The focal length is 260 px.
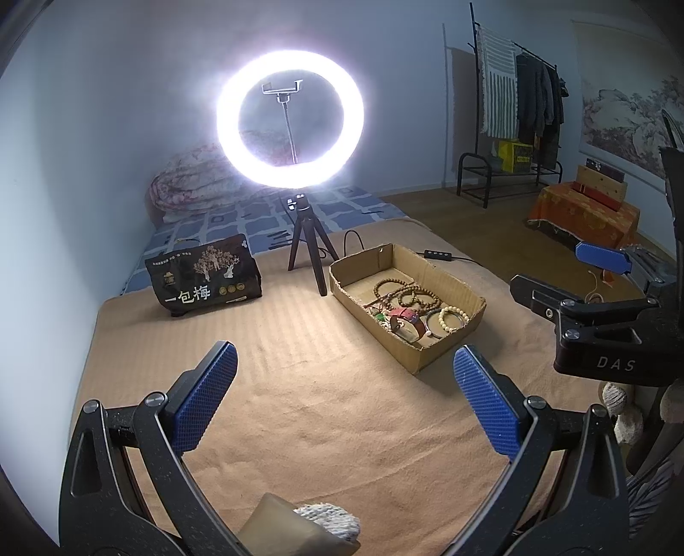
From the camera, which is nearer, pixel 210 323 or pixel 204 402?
pixel 204 402

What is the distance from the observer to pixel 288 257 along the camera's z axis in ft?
2.237

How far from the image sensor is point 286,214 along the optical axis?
0.988 m

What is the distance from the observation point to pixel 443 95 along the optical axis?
69.59 inches

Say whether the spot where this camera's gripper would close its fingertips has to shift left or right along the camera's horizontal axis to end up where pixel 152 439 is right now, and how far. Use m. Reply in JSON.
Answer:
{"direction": "left", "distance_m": 0.049}

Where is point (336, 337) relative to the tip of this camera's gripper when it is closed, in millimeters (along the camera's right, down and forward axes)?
(-11, 81, 311)

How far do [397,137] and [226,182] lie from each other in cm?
137.4

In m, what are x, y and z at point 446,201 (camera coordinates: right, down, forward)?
(0.827, -0.552, 1.957)

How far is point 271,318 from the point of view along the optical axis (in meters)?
0.493

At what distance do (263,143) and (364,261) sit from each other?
862 millimetres

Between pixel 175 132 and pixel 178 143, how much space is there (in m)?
0.080

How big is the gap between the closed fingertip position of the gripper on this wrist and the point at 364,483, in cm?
24.2

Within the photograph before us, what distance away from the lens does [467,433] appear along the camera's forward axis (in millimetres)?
272

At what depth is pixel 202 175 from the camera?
1.034m

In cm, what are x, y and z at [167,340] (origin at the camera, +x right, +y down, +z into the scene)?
(-35.9, 14.5, 43.8)

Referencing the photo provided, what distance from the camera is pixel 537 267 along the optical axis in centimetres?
112.9

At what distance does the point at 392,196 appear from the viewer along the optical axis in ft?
6.827

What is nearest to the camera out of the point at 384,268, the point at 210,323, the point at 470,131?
the point at 210,323

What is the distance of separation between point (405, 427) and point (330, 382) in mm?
130

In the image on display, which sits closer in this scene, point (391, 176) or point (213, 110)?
point (213, 110)

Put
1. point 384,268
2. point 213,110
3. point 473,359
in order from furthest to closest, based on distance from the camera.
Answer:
1. point 213,110
2. point 384,268
3. point 473,359

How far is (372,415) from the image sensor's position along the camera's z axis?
31.6 cm

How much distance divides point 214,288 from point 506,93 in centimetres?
239.9

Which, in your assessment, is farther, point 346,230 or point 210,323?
point 346,230

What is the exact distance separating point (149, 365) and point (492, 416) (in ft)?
1.772

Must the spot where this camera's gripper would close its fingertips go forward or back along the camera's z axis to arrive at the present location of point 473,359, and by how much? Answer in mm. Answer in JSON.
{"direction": "back", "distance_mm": 36}

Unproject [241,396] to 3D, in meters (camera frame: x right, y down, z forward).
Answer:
(-0.154, 0.191, 0.345)
